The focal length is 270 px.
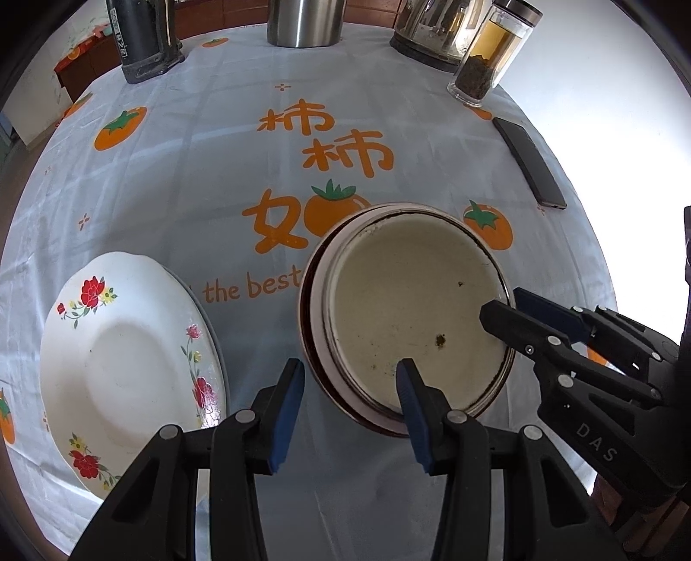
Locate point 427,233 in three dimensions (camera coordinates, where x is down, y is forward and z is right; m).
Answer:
(-0.036, 0.143, 0.045)

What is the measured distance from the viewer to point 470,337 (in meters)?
0.144

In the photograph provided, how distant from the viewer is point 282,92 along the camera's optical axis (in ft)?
0.789

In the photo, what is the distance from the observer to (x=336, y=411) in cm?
16.5

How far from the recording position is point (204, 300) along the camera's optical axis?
0.556 feet

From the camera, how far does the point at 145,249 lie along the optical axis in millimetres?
170

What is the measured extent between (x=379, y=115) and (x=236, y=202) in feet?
0.622

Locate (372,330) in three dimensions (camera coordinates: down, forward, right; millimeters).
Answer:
(18, 145, 13)

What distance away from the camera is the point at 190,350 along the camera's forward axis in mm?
128

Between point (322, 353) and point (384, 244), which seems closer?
point (322, 353)

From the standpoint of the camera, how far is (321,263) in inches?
4.74

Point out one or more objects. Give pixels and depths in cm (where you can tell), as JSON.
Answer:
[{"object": "white floral plate", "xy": [125, 367], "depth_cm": 13.2}, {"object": "kettle", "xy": [432, 30]}]

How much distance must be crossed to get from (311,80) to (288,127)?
113mm

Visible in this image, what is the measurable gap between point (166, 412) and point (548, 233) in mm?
413

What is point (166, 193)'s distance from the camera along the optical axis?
0.186m

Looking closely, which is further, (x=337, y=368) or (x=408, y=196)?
(x=408, y=196)

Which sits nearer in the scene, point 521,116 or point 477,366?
point 477,366

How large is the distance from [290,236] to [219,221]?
0.199 ft
